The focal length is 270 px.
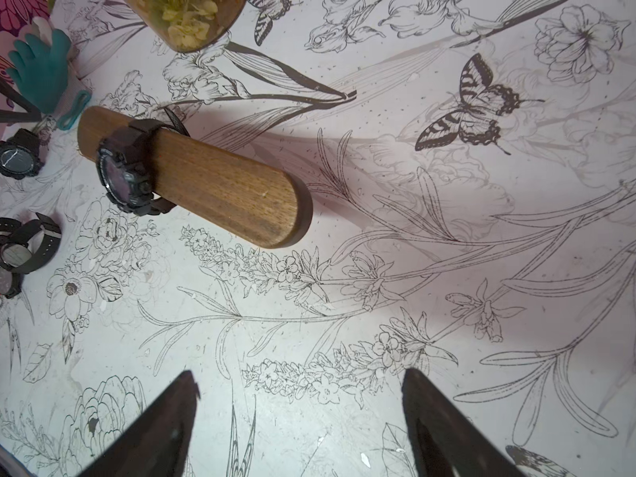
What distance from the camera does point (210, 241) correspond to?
27.5cm

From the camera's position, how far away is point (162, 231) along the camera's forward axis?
0.295m

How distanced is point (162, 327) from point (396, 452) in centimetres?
23.6

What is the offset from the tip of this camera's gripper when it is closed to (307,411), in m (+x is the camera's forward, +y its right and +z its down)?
(0.120, -0.003, 0.080)

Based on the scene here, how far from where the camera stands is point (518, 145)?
8.43 inches

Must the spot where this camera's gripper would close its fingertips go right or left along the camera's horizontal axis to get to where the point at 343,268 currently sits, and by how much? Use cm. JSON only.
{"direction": "right", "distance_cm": 2.7}

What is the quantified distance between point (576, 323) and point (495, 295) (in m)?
0.044

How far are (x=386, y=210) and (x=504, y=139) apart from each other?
3.95 inches

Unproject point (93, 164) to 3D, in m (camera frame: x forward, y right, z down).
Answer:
(0.357, -0.320, -0.099)

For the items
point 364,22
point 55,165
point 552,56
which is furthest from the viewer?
point 55,165

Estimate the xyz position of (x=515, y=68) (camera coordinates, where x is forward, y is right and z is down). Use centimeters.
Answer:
(22.6, 15.8, -12.8)

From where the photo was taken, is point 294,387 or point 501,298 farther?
point 294,387

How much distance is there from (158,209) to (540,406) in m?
0.307

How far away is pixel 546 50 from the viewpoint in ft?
0.730

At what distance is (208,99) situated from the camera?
0.317 m

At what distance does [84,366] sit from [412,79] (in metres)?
0.446

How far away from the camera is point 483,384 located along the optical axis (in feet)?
0.624

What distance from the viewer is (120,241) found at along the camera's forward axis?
1.020 ft

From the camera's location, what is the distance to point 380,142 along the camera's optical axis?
0.803 ft

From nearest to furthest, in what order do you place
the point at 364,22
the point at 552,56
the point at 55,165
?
the point at 552,56 < the point at 364,22 < the point at 55,165

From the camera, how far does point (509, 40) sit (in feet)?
0.760

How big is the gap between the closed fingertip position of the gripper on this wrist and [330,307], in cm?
13.2

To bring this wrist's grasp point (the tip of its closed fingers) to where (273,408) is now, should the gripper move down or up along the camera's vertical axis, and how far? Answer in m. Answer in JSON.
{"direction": "down", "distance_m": 0.083}

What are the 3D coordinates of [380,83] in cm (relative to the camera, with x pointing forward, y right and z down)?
(25.6, 5.8, -13.7)

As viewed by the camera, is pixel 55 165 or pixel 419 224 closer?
pixel 419 224

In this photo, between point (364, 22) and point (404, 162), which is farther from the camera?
point (364, 22)

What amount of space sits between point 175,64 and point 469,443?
450mm
